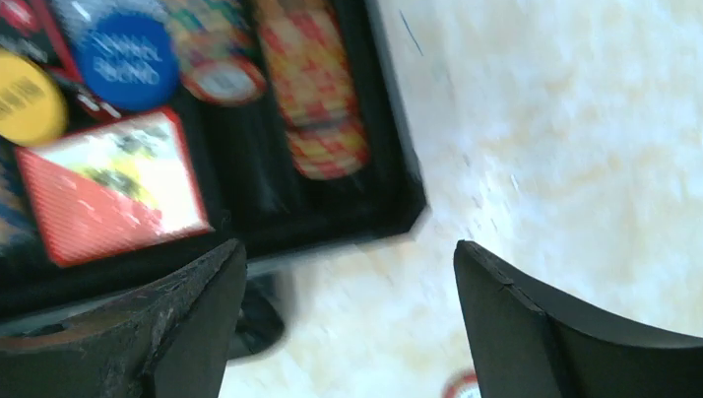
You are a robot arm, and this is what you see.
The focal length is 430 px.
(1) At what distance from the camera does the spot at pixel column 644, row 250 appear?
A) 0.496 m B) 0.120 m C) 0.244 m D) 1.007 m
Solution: C)
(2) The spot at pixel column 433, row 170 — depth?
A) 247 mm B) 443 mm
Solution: A)
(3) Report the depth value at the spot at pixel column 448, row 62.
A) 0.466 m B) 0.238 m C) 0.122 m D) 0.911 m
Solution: B)
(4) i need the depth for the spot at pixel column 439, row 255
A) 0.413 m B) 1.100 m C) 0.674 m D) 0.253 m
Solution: D)
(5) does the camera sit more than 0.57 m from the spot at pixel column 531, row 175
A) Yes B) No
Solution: B)
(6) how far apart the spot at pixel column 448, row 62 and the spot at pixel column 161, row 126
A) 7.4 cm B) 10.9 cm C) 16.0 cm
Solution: C)
